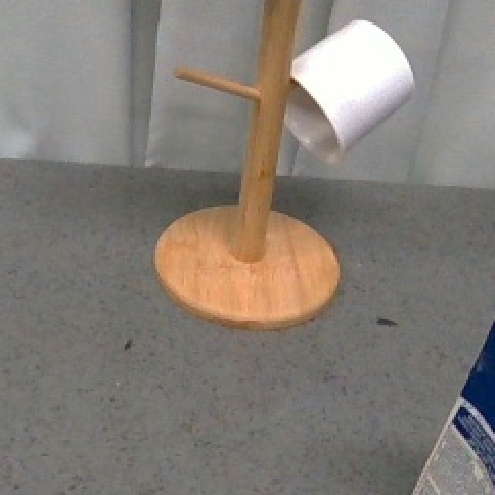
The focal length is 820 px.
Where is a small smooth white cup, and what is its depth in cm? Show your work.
Pixel: (352, 78)
Edge pixels: (310, 49), (375, 123)
Span in pixels = sqrt((375 - 310)^2 + (123 - 49)^2) = 98 px
True span ≈ 6.1 cm
Depth = focal length * true span / span in pixels = 820 * 6.1 / 98 = 51.0 cm
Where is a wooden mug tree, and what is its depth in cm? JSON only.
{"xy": [244, 264], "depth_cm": 56.8}
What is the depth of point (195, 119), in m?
0.67
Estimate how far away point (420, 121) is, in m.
0.67
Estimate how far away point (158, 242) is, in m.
0.59
